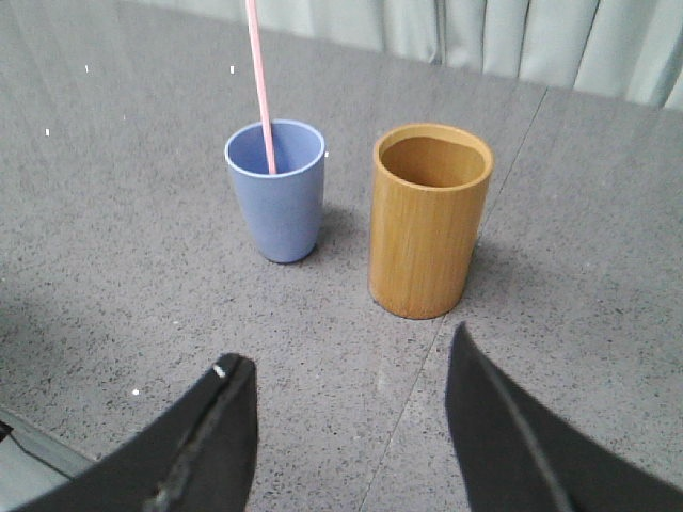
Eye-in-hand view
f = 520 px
Operator: Printed on a clear overhead transparency and flipped over, which side of the bamboo cylinder at (432, 168) would the blue cup show up on, left or right?
Robot: right
Operator: For someone facing the camera, would it be right to tell them the blue cup is on their left compared to the bamboo cylinder at (432, 168)?
Robot: no
